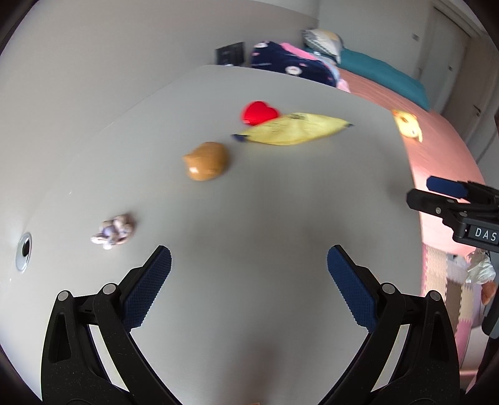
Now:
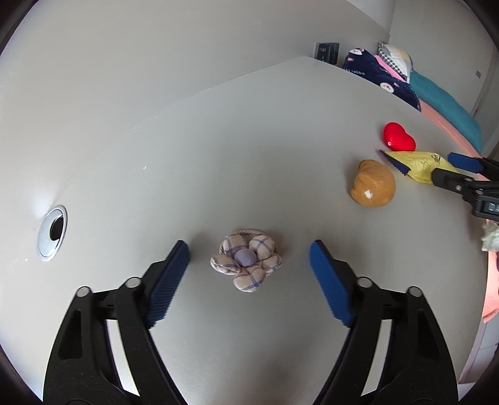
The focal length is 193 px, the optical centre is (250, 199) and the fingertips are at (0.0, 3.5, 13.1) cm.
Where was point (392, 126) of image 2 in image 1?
[251, 104]
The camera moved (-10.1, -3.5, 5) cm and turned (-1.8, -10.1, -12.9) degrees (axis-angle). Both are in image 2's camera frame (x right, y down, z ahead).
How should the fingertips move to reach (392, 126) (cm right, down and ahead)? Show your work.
Match in image 1: (251, 104)
Lens distortion: too large to triangulate
Depth by eye: about 17.2 cm
Right of the camera: about 17.0 cm
Down from the camera: about -8.8 cm
From the fingertips = (right, down, depth) - fingertips = (17.0, -8.8, 17.2) - (0.0, 3.5, 13.1) = (17.0, -12.3, 4.1) cm
Between the fingers? no
